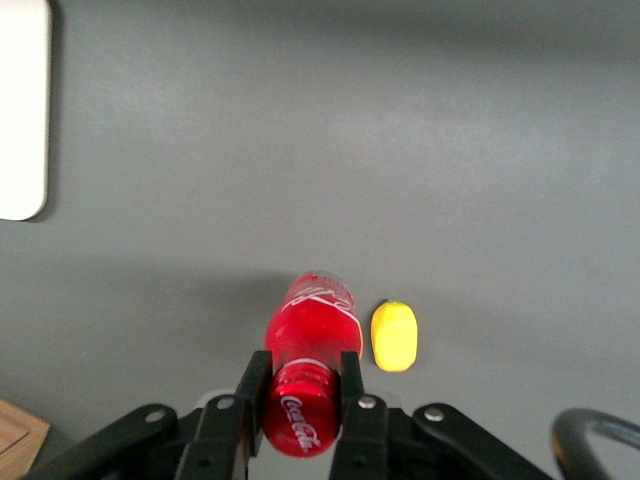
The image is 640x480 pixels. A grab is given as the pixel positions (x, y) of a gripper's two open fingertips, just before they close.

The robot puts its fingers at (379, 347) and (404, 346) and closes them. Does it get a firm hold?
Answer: No

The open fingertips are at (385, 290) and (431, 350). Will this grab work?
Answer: No

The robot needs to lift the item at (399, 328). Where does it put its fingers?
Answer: [[362, 331], [422, 331]]

